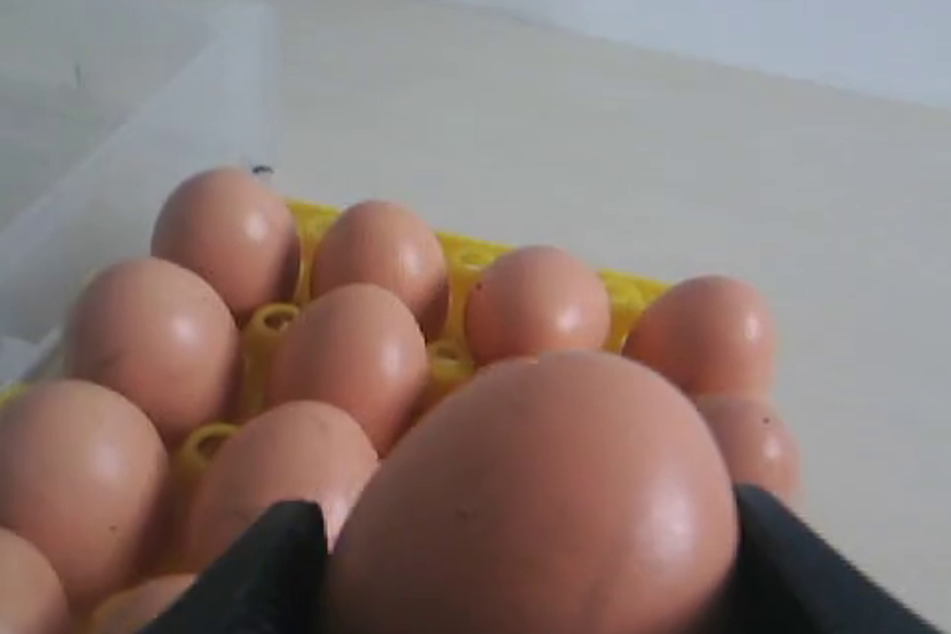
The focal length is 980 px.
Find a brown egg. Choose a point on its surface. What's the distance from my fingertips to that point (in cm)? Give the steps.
Where the fingertips would meet: pixel (516, 570), depth ≈ 12.0 cm
Brown egg: pixel (527, 579), depth ≈ 8.6 cm
Ahead = object depth − fingertip depth = 8.6 − 12.0 = -3.4 cm
Right of the fingertips ≈ 0.0 cm
Down from the fingertips ≈ -0.9 cm
Distance = √(ahead² + right² + down²) = √((-3.4)² + 0.0² + (-0.9)²) = 3.5 cm
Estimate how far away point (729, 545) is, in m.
0.099
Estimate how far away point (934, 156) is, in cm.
53.1
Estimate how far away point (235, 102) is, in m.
0.356
